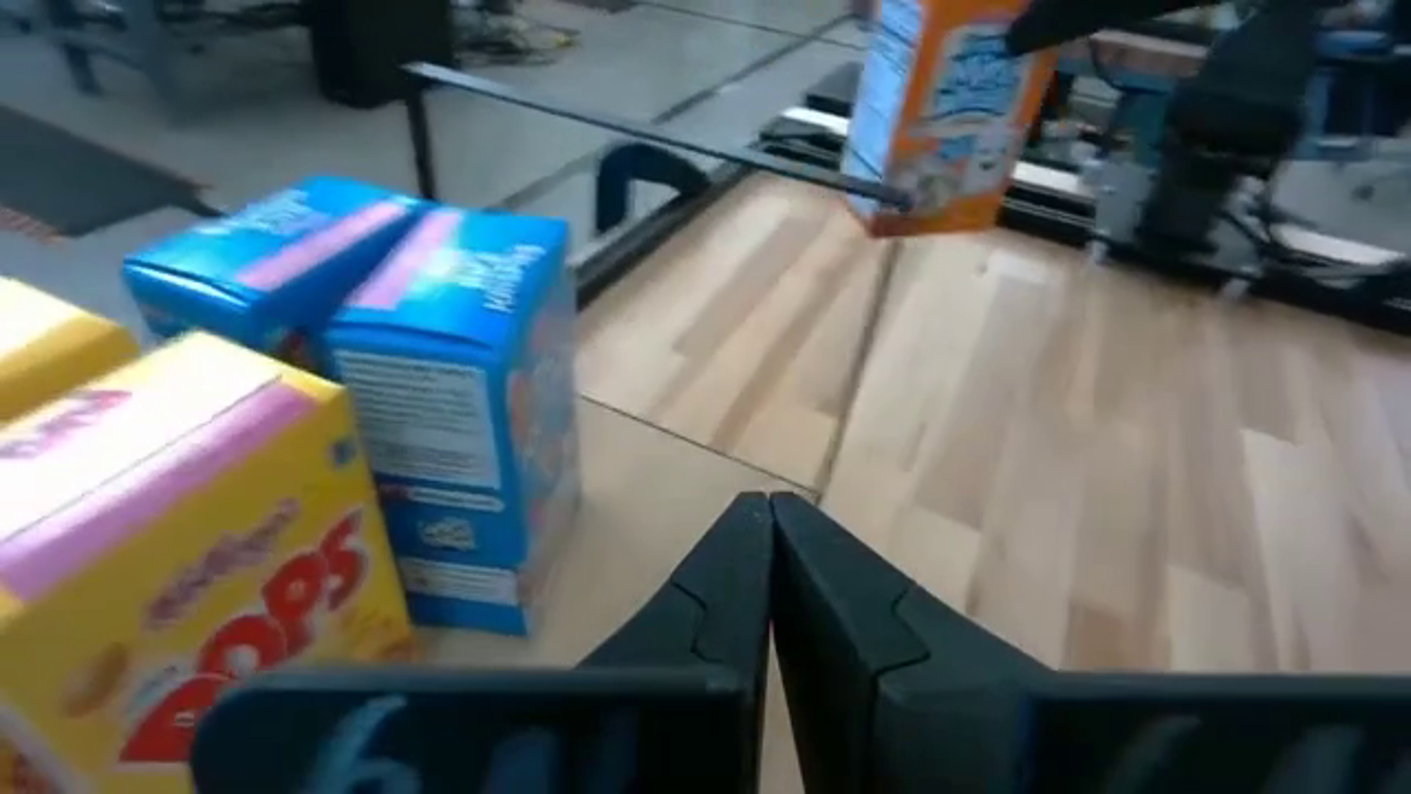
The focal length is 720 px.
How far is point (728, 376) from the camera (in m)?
0.44
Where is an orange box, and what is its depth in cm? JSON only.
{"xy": [949, 102], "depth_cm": 32.0}
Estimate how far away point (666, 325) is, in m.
0.48
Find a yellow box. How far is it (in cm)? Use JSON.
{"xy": [60, 345], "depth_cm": 15.2}
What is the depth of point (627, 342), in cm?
45.6
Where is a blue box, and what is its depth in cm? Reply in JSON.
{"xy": [252, 276], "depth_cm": 17.7}
